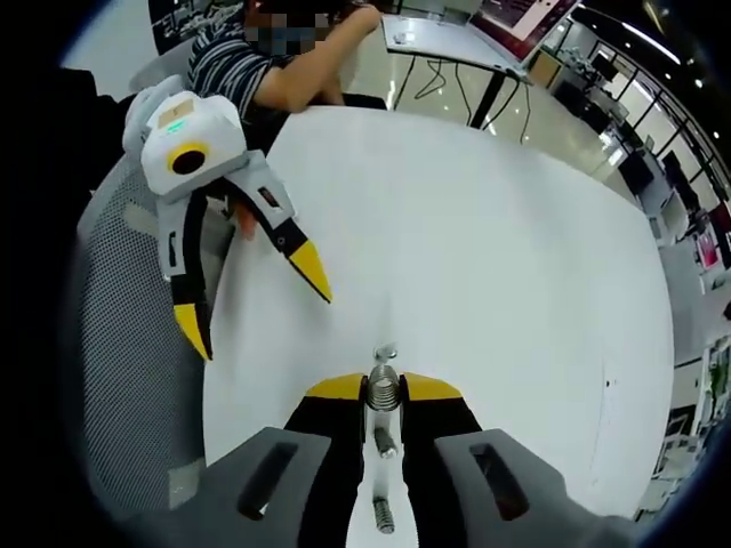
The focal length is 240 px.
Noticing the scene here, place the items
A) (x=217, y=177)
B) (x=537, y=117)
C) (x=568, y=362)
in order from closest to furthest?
(x=217, y=177)
(x=568, y=362)
(x=537, y=117)

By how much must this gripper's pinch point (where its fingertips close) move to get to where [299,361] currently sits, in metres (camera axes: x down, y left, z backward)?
(0.028, 0.077, -0.094)

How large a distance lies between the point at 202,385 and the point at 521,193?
55.0 cm

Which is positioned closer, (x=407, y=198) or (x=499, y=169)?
(x=407, y=198)

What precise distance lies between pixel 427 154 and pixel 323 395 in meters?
0.364

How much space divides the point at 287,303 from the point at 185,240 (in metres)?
0.127

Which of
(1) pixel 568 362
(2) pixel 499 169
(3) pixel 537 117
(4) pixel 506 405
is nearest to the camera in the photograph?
(4) pixel 506 405

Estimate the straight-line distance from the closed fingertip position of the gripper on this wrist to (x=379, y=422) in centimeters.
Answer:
11.5

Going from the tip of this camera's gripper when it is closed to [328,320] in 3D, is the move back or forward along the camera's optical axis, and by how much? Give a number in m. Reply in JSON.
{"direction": "forward", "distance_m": 0.112}

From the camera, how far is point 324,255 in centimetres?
26.5

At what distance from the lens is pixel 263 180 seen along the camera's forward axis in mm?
160

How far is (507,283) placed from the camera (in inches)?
10.72

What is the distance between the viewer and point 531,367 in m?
0.234

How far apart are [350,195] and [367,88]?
5.931 feet

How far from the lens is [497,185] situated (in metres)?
0.337

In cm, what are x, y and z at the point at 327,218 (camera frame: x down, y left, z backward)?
(-6.3, 5.6, -28.3)

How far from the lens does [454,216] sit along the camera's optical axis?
11.88 inches

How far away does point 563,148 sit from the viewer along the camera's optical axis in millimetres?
1667

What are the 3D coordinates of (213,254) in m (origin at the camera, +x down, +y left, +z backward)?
(-0.021, 0.199, -0.252)

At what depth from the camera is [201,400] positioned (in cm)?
21.1

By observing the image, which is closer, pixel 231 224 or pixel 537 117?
pixel 231 224

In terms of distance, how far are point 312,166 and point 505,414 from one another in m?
0.408

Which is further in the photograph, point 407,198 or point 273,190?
point 407,198

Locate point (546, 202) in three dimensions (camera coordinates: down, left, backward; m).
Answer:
(-0.123, -0.311, -0.343)

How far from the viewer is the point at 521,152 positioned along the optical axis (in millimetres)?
391

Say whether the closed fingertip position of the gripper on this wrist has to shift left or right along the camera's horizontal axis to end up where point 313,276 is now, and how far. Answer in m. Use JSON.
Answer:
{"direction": "left", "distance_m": 0.048}

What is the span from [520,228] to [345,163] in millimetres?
274
